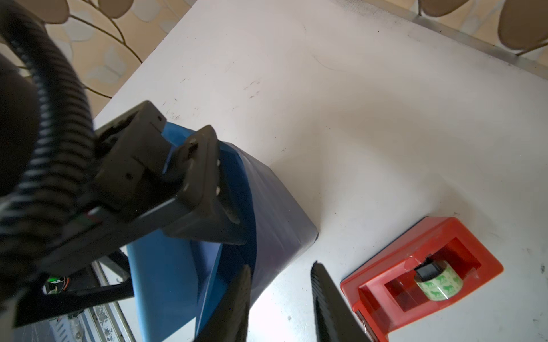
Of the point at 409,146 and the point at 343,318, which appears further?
the point at 409,146

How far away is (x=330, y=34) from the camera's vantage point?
1.231ft

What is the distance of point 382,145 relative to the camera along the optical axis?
0.302 m

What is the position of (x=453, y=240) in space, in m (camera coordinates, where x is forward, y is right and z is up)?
(0.206, 0.189, -0.073)

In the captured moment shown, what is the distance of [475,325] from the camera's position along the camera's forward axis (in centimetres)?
23.0

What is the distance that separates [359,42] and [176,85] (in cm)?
39.8

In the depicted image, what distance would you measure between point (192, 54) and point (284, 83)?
257 millimetres

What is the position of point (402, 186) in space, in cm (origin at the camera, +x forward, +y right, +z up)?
(28.2, 18.3, -2.5)

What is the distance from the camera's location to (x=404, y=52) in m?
0.332

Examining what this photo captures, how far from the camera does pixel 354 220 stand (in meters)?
0.286

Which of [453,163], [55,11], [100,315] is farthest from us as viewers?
[55,11]

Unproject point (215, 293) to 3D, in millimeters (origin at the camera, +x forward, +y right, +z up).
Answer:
(75, -24, -46)

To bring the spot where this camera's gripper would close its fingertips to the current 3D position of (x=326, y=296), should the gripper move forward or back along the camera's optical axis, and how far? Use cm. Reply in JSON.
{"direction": "back", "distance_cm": 2.3}

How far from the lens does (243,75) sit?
0.403 m

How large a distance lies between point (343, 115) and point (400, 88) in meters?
0.100

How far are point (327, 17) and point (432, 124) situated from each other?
0.906 ft

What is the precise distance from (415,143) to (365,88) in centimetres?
11.7

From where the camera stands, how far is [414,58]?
1.068 ft

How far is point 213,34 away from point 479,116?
21.09 inches

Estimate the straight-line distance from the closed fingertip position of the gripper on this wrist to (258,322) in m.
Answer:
0.251

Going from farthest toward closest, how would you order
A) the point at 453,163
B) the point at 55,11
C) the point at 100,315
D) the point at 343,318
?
the point at 55,11 > the point at 100,315 > the point at 453,163 > the point at 343,318

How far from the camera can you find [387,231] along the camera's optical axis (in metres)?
0.273

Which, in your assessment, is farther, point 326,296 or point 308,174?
point 308,174

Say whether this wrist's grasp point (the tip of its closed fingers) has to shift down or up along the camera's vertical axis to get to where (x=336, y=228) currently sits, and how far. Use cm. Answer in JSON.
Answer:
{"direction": "down", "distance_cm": 3.4}

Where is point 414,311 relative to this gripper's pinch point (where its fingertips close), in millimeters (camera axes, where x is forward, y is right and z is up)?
(107, 144, -91)

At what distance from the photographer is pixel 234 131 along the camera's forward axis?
37.1cm
